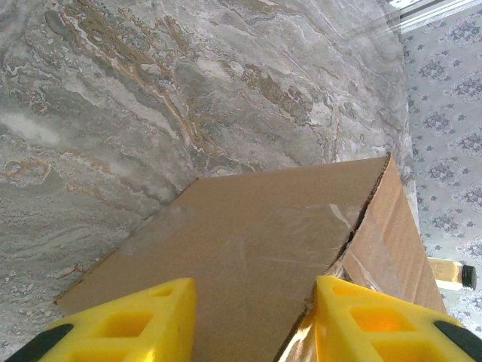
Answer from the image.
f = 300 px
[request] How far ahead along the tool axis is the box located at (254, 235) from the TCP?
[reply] About 0.040 m
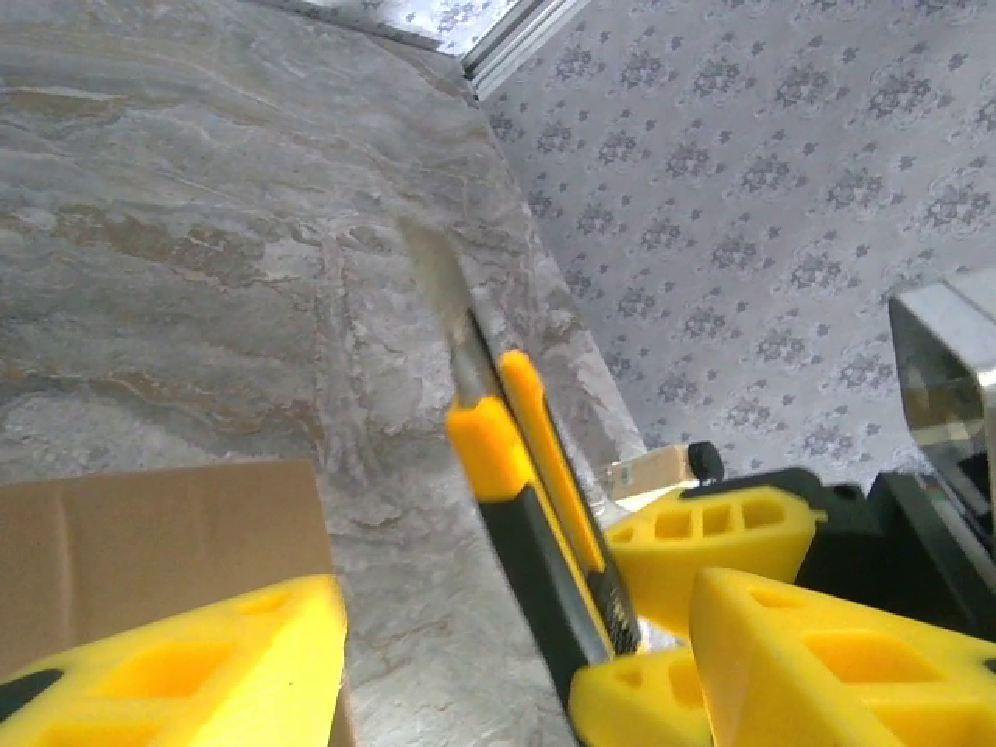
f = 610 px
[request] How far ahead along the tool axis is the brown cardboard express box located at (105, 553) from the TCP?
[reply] About 0.049 m
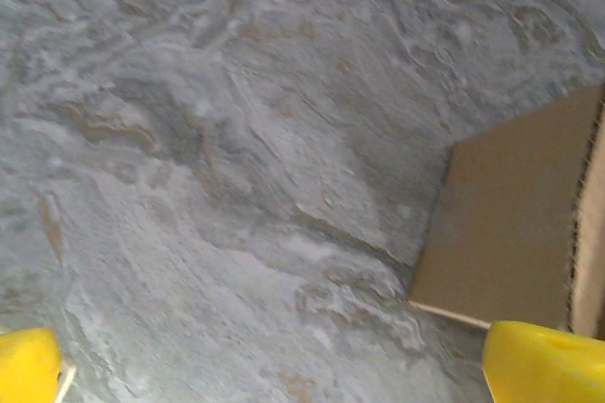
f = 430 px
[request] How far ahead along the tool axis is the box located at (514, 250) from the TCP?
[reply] About 0.121 m
